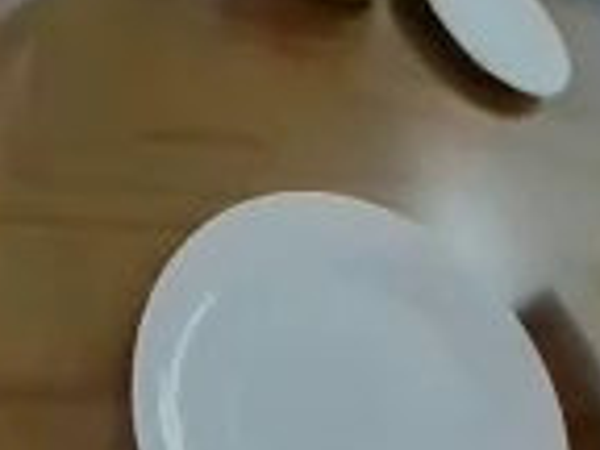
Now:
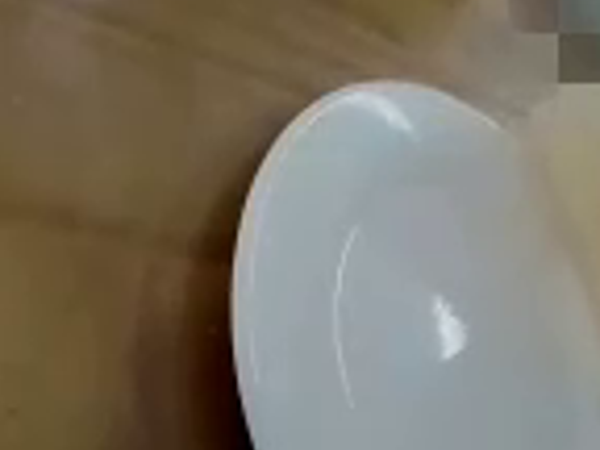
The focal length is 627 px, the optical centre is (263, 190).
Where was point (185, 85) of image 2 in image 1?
[87, 255]
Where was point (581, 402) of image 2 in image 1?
[506, 426]
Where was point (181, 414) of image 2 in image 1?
out of view
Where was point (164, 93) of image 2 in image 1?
[71, 268]
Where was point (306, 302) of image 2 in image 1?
[212, 412]
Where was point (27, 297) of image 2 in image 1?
out of view
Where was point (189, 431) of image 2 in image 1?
out of view
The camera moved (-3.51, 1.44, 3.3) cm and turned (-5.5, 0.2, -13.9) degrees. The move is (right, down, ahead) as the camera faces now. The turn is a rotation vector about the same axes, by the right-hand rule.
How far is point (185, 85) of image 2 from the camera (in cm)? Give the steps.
In image 1: (87, 255)
Lens distortion: small
Corrected for the turn = (87, 255) rotated by (5.5, -0.2, 13.9) degrees = (82, 151)
Disparity in x = 82 - 185 = -103 px
Pixels from centre = 82 - 263 = -181 px
Depth = (focal length * move right - pixels from centre * move ahead) / disparity = (627 * (-3.51) - (-181) * 3.3) / (-103) = (-2200.77 - (-597.3)) / (-103) = -1603.47 / (-103) = 15.6 cm
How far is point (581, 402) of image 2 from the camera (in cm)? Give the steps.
In image 1: (506, 426)
Lens distortion: too large to triangulate
Estimated depth ≈ 18.0 cm
